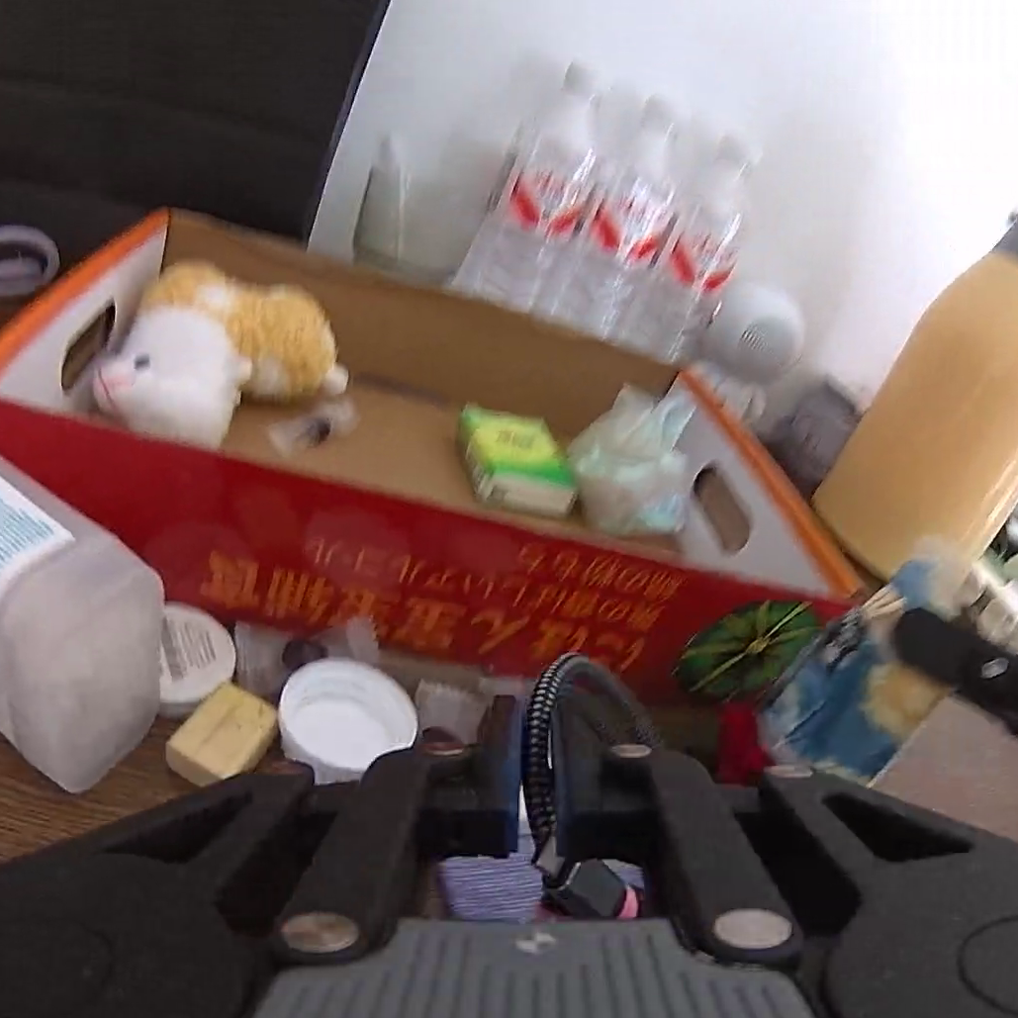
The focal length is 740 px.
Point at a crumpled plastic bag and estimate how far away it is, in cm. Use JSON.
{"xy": [628, 466], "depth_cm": 36.3}
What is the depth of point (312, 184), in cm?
37.5
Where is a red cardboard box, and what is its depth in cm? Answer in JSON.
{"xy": [392, 522], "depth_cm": 21.4}
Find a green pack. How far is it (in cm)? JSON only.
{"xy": [515, 455], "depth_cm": 37.3}
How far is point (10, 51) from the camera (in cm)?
28.2
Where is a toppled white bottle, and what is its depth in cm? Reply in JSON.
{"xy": [7, 584], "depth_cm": 13.2}
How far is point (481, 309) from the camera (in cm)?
40.8
